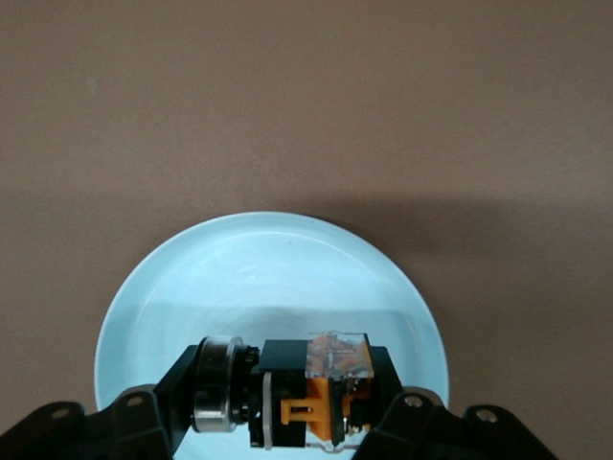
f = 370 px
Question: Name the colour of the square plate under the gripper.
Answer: The plate is round, and pale blue.

Question: Estimate the true distance between the light blue plate at (269, 269) and the point at (466, 326). Give it in inches. Roughly is fine.
Answer: approx. 4 in

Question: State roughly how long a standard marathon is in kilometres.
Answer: About 42 kilometres

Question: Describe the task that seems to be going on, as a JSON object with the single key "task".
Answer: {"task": "holding a small mechanical or electrical part over a plate, either picking it up or placing it"}

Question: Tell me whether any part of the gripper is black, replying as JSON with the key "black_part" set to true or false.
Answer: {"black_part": true}

